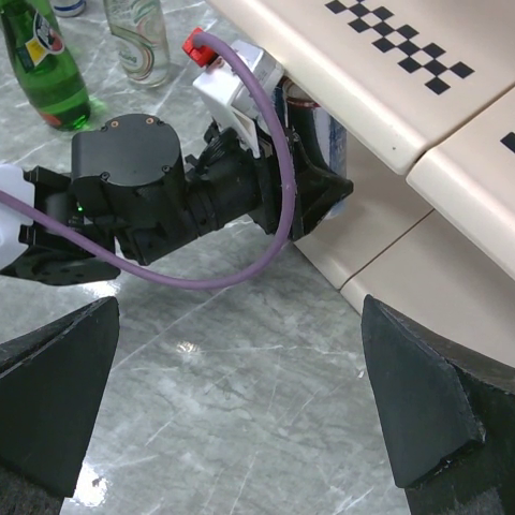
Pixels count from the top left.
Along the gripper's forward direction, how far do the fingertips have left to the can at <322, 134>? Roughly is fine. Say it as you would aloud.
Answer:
twenty-three centimetres
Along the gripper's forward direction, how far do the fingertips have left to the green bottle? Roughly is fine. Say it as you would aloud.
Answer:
thirty-six centimetres
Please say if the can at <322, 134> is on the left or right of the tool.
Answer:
right
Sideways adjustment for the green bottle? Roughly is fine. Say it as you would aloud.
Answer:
twenty-two centimetres to the left
